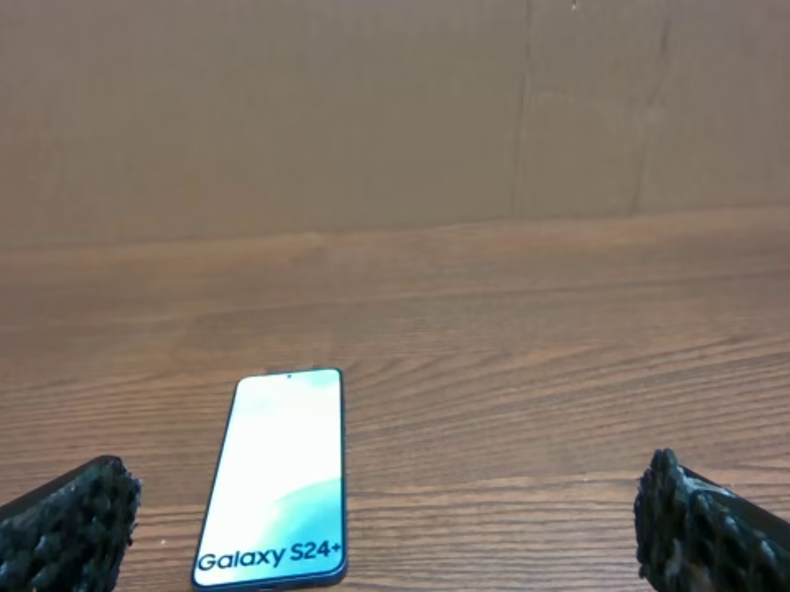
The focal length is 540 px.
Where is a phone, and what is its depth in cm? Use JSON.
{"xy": [272, 541], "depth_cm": 26.9}
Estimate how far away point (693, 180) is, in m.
0.62
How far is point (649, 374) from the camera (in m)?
0.38
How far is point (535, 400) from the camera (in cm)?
36.1
